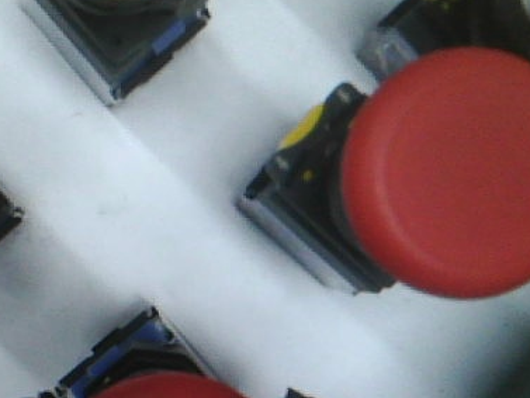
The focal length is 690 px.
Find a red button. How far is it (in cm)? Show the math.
Position in the image: (467, 161)
Opposite edges: (466, 48), (466, 297)
Span in the image = 297 − 48 = 249 px
True span ≈ 3.7 cm
Depth = focal length × true span / span in the image = 690 × 3.7 / 249 = 10.3 cm
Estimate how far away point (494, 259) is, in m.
0.103
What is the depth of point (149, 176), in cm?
17.3
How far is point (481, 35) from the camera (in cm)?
13.5
